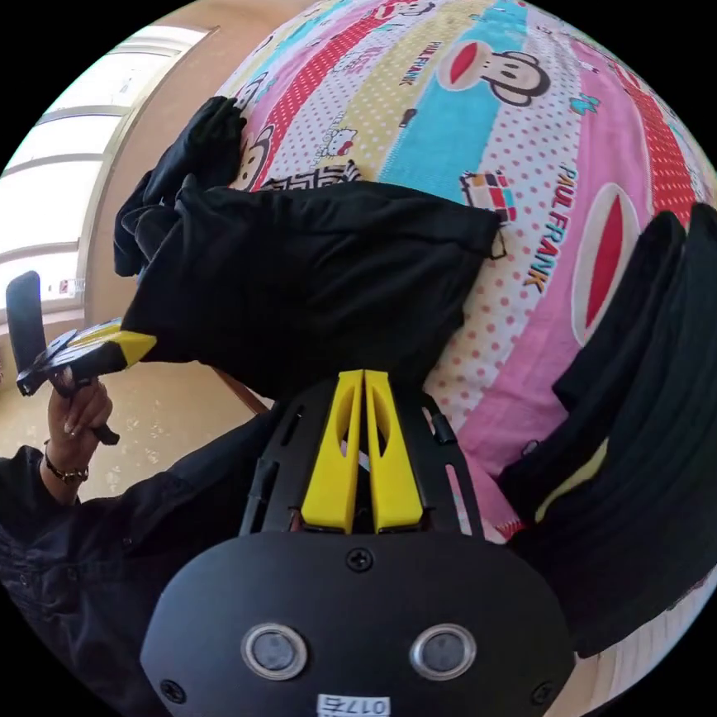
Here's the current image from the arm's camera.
Not the pixel distance, the real one: how far is the spot at pixel (393, 220) from the spot at pixel (182, 410)?
a. 2125 millimetres
b. 3255 millimetres
c. 905 millimetres
d. 1387 millimetres
Answer: d. 1387 millimetres
How far is the spot at pixel (348, 185) from me, looking through this camera?
a. 116 millimetres
b. 244 millimetres
Answer: b. 244 millimetres
Which is nearer to us in this shot, the spot at pixel (434, 510) or the spot at pixel (393, 220)?
a. the spot at pixel (393, 220)
b. the spot at pixel (434, 510)
Answer: b. the spot at pixel (434, 510)
Now find how far the spot at pixel (465, 278) is from the spot at pixel (434, 510).
a. 222 millimetres
b. 143 millimetres
Answer: a. 222 millimetres
What is the true 3D distance from the spot at pixel (545, 248) to the spot at pixel (458, 279)?
a. 112 millimetres
b. 244 millimetres
c. 534 millimetres
d. 1169 millimetres
Answer: a. 112 millimetres
Which is closest to the camera between the spot at pixel (182, 410) and the spot at pixel (465, 278)?
a. the spot at pixel (182, 410)
b. the spot at pixel (465, 278)
Answer: b. the spot at pixel (465, 278)
At what distance from the camera does the spot at pixel (458, 279) appear?
a. 216 millimetres
b. 745 millimetres
c. 401 millimetres
d. 116 millimetres
Answer: a. 216 millimetres
